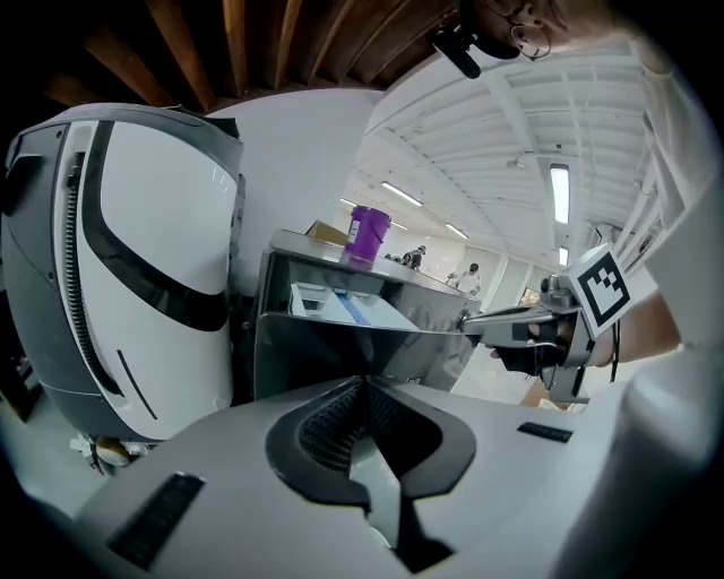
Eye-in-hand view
- hey which is further back, the spot at pixel 385,172 or the spot at pixel 336,288
Return JSON.
- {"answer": "spot at pixel 385,172"}
- What's the distance to the spot at pixel 377,250 from the camera position in m? No need to be exact. Return JSON.
- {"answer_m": 0.7}
- Quick one: depth of the spot at pixel 422,195 in m? No need to be exact. Return JSON.
- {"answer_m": 3.7}
- Please compute the straight-line distance between the spot at pixel 238,285 and the spot at pixel 336,288. Measure in m. No need to be exact. Return JSON.
- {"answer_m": 1.7}
